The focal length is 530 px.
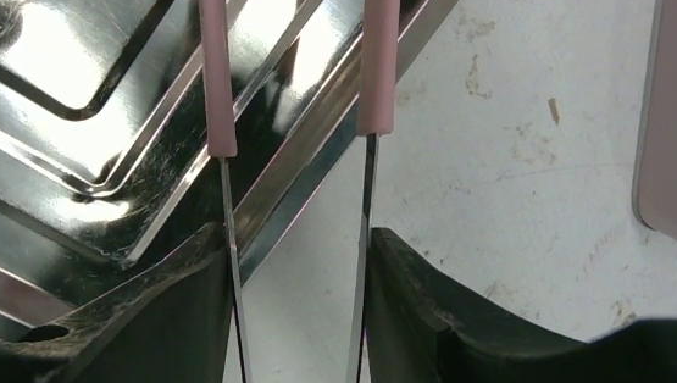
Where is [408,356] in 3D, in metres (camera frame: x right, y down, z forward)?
(0.011, 0.026, 0.084)

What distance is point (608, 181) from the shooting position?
0.26 metres

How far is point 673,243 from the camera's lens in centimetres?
27.8

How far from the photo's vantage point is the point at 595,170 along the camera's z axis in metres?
0.25

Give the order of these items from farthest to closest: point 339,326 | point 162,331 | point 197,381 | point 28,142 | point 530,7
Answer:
point 339,326, point 530,7, point 28,142, point 197,381, point 162,331

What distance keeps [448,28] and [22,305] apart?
0.20 metres

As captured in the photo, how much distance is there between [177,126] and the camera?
0.20 m

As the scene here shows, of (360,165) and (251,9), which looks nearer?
(251,9)

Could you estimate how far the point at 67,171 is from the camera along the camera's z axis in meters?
0.20

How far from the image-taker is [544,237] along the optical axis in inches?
10.14

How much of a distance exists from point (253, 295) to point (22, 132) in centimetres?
11.2

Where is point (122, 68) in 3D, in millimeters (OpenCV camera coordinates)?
(-80, -45, 188)

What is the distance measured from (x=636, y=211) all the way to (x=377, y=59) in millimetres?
199

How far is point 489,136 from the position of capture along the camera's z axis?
9.21 inches

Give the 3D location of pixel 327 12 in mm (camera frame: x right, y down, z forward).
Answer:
(-4, -68, 200)

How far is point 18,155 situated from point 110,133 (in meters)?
0.03

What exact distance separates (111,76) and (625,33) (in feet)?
0.70

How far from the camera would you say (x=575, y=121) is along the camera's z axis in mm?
242

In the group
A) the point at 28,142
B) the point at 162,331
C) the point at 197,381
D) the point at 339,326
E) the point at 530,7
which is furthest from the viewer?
the point at 339,326

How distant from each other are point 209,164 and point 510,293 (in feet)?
0.52

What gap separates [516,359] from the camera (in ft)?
0.14

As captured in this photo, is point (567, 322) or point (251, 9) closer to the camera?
point (251, 9)

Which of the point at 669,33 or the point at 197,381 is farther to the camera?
the point at 669,33
